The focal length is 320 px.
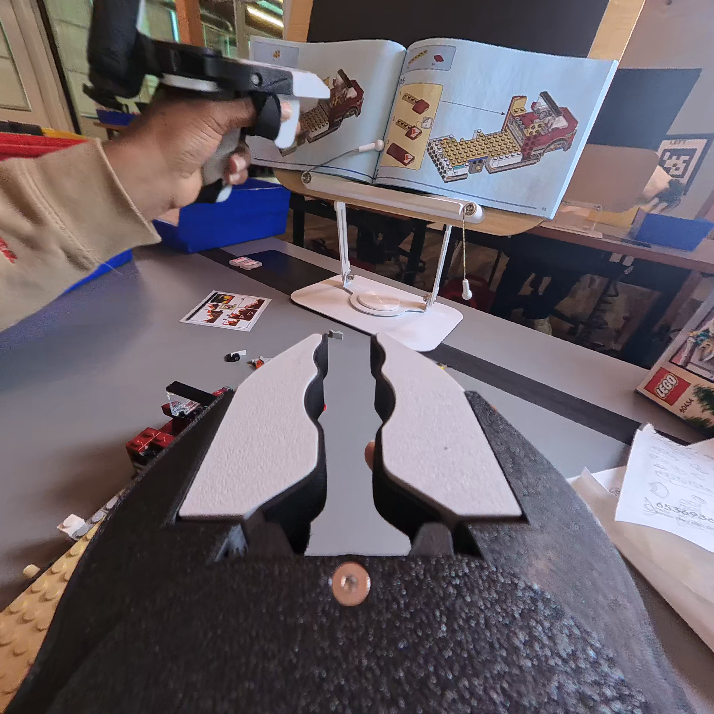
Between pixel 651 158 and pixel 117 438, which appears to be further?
pixel 651 158

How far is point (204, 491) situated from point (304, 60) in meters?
0.462

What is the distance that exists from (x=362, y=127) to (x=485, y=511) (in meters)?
0.387

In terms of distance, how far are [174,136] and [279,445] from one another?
284 millimetres

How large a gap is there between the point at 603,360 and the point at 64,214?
0.586 m

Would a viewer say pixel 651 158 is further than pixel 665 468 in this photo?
Yes

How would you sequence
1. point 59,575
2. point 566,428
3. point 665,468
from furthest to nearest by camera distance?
point 566,428 > point 665,468 > point 59,575

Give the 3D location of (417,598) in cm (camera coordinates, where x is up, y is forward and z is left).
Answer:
(-3.6, 4.8, -0.9)

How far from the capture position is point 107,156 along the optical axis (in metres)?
0.238

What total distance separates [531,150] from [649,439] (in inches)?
10.90

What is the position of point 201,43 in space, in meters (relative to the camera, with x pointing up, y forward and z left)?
(3.422, 3.493, 1.706)

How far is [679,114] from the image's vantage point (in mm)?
3372

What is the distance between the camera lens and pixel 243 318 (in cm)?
40.7

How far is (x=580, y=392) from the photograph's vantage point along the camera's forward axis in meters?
0.361

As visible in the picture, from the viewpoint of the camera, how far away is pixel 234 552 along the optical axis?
0.200 feet

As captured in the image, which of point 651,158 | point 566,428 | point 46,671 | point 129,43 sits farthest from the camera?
point 651,158

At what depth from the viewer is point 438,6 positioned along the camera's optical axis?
30.8 cm

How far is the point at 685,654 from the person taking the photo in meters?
0.169

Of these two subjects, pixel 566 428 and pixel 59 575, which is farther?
pixel 566 428

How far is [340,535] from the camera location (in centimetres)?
19.6

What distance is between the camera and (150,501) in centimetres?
6.4

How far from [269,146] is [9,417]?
1.242ft

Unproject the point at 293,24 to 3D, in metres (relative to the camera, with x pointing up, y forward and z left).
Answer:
(0.380, 0.367, 0.073)
